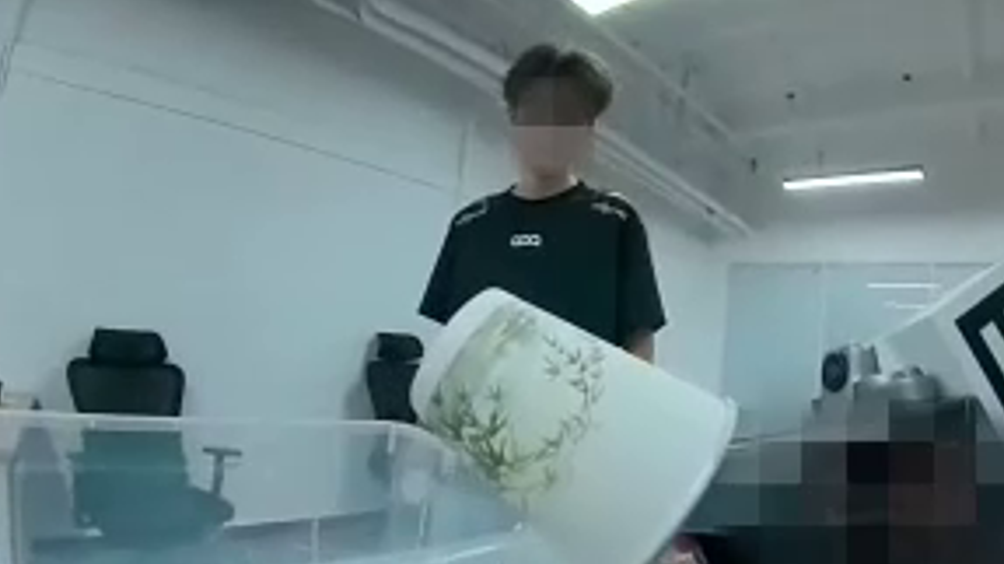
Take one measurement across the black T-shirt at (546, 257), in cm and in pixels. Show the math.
Physical size ≈ 45.9 cm
Edge pixels: (447, 244), (651, 271)
Apparent size = √((651 - 447)² + (271 - 244)²) = 206 px
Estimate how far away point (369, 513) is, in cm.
71.1
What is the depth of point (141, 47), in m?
2.087
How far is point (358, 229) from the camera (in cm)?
296.1
